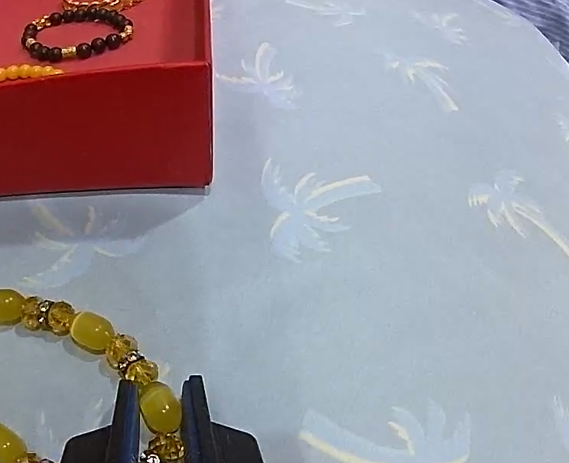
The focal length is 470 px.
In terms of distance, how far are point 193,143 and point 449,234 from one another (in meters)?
0.097

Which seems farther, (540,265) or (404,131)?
(404,131)

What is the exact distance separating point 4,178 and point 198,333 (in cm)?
8.9

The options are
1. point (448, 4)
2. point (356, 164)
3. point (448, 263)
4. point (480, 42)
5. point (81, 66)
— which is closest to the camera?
point (448, 263)

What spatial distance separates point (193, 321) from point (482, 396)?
0.093 meters

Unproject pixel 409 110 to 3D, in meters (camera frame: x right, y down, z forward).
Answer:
(0.061, -0.057, 0.215)

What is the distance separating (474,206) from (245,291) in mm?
101

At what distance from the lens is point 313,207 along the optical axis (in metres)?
0.169

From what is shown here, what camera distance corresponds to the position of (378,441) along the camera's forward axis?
0.395 feet

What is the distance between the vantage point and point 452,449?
121mm

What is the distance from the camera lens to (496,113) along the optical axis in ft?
0.747

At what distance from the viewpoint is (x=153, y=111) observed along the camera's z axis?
0.444ft

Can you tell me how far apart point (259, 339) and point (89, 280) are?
0.056 m

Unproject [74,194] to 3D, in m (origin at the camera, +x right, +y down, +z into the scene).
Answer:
(-0.075, -0.014, 0.159)

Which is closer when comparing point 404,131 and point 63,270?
point 63,270

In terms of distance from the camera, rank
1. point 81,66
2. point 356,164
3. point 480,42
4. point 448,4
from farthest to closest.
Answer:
point 448,4, point 480,42, point 81,66, point 356,164

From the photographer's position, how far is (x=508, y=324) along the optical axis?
0.490 feet

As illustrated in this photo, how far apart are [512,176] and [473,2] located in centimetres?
22.0

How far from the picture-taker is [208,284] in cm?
14.4

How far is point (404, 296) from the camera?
5.92 inches

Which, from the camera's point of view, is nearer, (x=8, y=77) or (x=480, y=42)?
(x=8, y=77)

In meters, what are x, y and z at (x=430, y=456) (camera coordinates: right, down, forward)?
(0.045, 0.060, 0.119)

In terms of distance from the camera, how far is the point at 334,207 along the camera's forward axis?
0.557ft
